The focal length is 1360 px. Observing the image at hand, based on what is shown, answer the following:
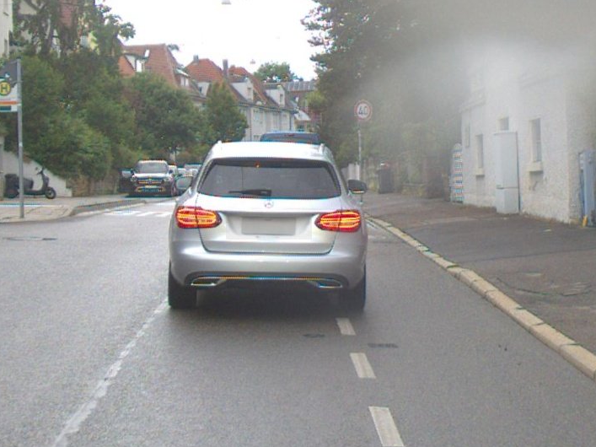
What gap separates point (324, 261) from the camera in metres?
11.2

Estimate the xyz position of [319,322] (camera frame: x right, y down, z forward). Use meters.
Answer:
(0.18, 0.78, 11.41)

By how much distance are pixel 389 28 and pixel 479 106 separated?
229 inches

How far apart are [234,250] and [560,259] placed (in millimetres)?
5528

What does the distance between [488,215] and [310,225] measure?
42.7 feet

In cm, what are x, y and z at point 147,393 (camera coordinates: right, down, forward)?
(-87, 94, 809)

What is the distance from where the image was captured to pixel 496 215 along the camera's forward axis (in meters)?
24.1

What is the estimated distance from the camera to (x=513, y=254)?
16.8 m

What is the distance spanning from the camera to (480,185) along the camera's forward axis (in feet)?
97.4

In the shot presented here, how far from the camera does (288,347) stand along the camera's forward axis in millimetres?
10136

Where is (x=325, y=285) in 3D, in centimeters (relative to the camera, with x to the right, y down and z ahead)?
(23, 49, 1130)

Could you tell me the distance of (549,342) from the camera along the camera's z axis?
10402 mm

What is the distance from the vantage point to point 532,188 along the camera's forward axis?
23.6 metres

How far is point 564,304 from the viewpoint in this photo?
1219cm

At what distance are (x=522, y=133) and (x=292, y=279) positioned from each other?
13.9 m

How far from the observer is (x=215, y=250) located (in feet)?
37.0
